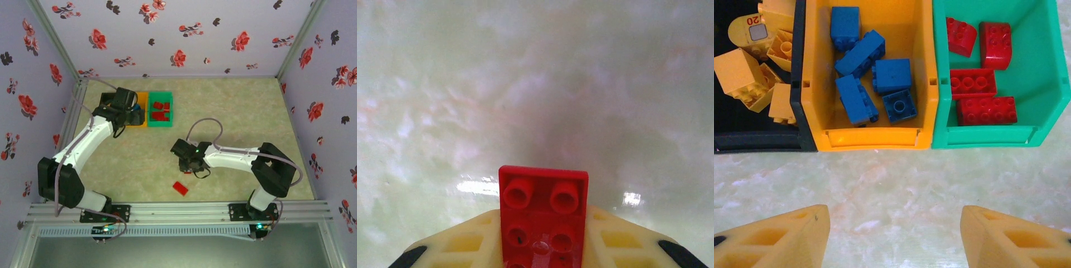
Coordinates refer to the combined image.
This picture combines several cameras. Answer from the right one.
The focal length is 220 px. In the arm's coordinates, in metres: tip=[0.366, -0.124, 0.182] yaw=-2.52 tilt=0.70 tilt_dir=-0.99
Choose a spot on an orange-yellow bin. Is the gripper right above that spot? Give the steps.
Orange-yellow bin: at (873, 140)
Where the gripper would land: (891, 185)
Offset right in the image ≈ -0.019 m
Offset up in the image ≈ 0.048 m
Image right, in the arm's axes = (cos(yaw), sin(yaw)) = (cos(-2.52), sin(-2.52)) = (-0.813, -0.582)
Image up, in the arm's axes = (-sin(yaw), cos(yaw)) = (0.582, -0.813)
Move = offset right × image right + offset up × image up = -0.019 × (-0.813, -0.582) + 0.048 × (0.582, -0.813) = (0.043, -0.028) m
Goal = tip + move = (0.366, -0.124) + (0.043, -0.028) = (0.409, -0.152) m
Distance to move = √(0.043² + (-0.028)²) = 0.051 m
Lined up (within 0.02 m)? 0.051 ≥ 0.02, so no
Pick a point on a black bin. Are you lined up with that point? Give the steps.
Black bin: at (764, 142)
Where the gripper would land: (891, 185)
Offset right in the image ≈ -0.133 m
Offset up in the image ≈ 0.043 m
Image right, in the arm's axes = (cos(yaw), sin(yaw)) = (cos(-2.52), sin(-2.52)) = (-0.813, -0.582)
Image up, in the arm's axes = (-sin(yaw), cos(yaw)) = (0.582, -0.813)
Move = offset right × image right + offset up × image up = -0.133 × (-0.813, -0.582) + 0.043 × (0.582, -0.813) = (0.133, 0.042) m
Goal = tip + move = (0.366, -0.124) + (0.133, 0.042) = (0.499, -0.082) m
Distance to move = √(0.133² + 0.042²) = 0.139 m
Lined up (within 0.02 m)? 0.139 ≥ 0.02, so no
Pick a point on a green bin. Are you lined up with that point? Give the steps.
Green bin: at (982, 137)
Where the gripper would land: (891, 185)
Offset right in the image ≈ 0.095 m
Offset up in the image ≈ 0.052 m
Image right, in the arm's axes = (cos(yaw), sin(yaw)) = (cos(-2.52), sin(-2.52)) = (-0.813, -0.582)
Image up, in the arm's axes = (-sin(yaw), cos(yaw)) = (0.582, -0.813)
Move = offset right × image right + offset up × image up = 0.095 × (-0.813, -0.582) + 0.052 × (0.582, -0.813) = (-0.047, -0.098) m
Goal = tip + move = (0.366, -0.124) + (-0.047, -0.098) = (0.319, -0.222) m
Distance to move = √((-0.047)² + (-0.098)²) = 0.109 m
Lined up (within 0.02 m)? 0.109 ≥ 0.02, so no
